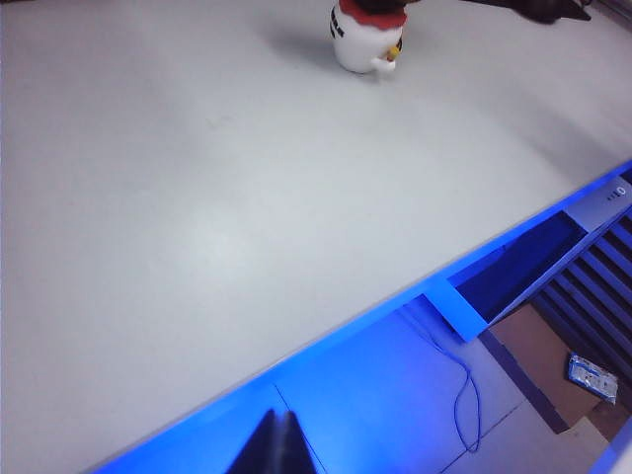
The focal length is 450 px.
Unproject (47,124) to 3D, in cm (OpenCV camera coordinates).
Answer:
(-15.1, -6.2, 24.6)

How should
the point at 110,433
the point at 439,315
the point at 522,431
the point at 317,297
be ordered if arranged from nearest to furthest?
1. the point at 110,433
2. the point at 317,297
3. the point at 522,431
4. the point at 439,315

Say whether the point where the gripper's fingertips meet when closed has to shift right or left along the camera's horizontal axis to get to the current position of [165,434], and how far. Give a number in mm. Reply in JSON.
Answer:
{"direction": "left", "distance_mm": 50}

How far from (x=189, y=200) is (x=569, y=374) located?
109.7 cm

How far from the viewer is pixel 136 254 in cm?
21.0

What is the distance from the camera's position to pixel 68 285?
7.59 inches

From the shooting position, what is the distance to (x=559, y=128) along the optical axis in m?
0.37

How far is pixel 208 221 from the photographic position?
9.07 inches

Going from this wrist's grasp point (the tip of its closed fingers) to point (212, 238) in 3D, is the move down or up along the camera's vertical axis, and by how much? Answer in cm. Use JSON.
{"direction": "up", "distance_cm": 3.8}

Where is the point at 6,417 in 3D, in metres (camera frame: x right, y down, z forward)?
(-0.113, 0.063, 0.158)

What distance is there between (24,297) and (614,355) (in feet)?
4.06

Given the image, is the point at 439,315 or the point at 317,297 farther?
the point at 439,315

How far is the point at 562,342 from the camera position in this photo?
112.8 centimetres

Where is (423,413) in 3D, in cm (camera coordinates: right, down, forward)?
(21.4, 38.0, 97.7)

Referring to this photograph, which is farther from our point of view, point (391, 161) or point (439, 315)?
point (439, 315)

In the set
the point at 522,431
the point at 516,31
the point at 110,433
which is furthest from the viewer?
the point at 522,431

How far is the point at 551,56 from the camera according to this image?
0.45 meters

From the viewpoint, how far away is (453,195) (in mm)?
287

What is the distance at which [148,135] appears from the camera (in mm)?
258

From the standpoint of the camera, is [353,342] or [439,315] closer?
[353,342]

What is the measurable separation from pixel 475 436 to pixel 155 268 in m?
0.96

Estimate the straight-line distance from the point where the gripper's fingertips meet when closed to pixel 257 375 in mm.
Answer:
96

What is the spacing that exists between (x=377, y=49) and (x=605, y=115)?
0.23 m

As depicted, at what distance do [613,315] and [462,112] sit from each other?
945mm

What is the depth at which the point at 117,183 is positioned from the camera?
0.23 metres

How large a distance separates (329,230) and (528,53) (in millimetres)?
331

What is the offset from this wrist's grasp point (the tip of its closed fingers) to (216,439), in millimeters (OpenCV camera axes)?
(-194, 343, 755)
